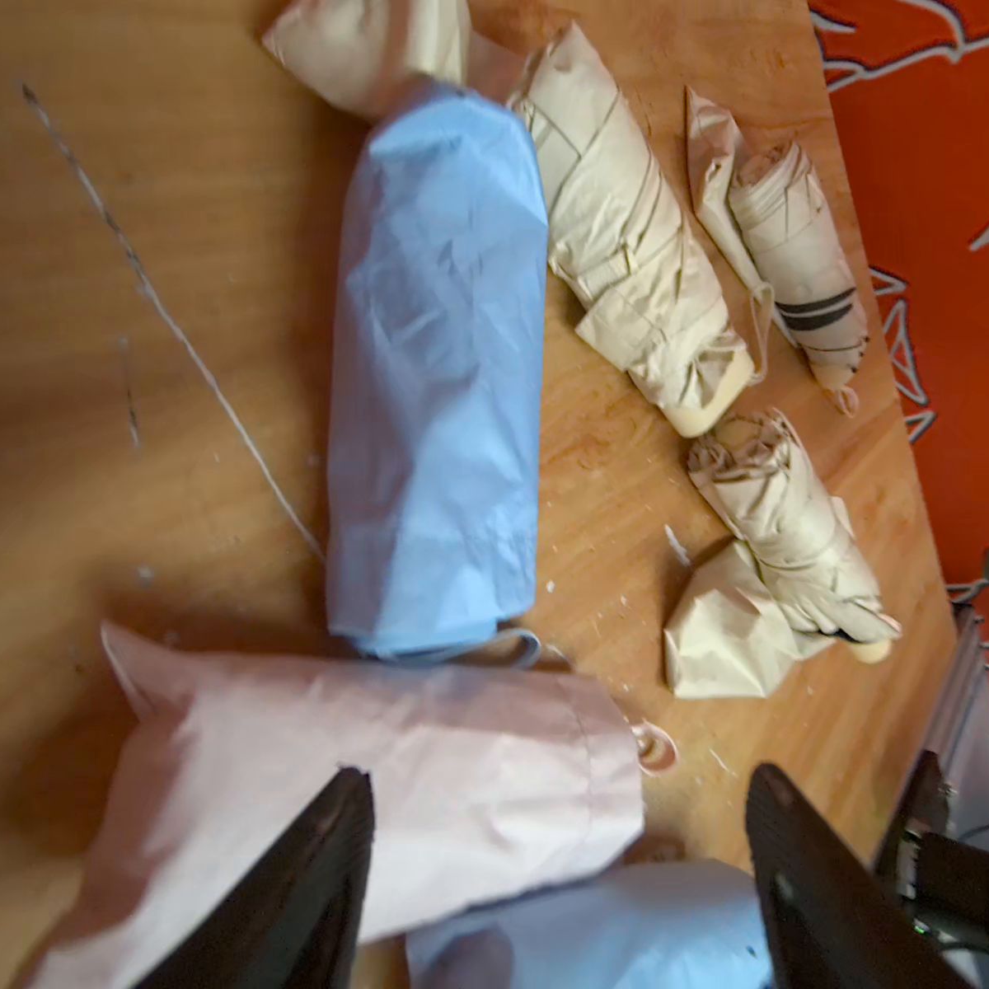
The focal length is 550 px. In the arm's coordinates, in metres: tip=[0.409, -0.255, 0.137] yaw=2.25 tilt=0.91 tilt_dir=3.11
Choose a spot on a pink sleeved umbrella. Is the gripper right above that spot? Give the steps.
Pink sleeved umbrella: pixel (444, 771)
Spot straight below the gripper: (379, 712)
Error right in the image ≈ 0.020 m
Error up in the image ≈ -0.017 m
Image right, in the arm's axes = (cos(yaw), sin(yaw)) = (cos(2.25), sin(2.25)) = (-0.628, 0.778)
Image up, in the arm's axes = (-sin(yaw), cos(yaw)) = (-0.778, -0.628)
Move = error right · image right + error up · image up = 0.020 · (-0.628, 0.778) + (-0.017) · (-0.778, -0.628) = (0.001, 0.026) m
Goal = tip + move = (0.409, -0.255) + (0.001, 0.026) = (0.410, -0.229) m
Distance to move = √(0.001² + 0.026²) = 0.026 m
Lined up (within 0.02 m)? 0.026 ≥ 0.02, so no
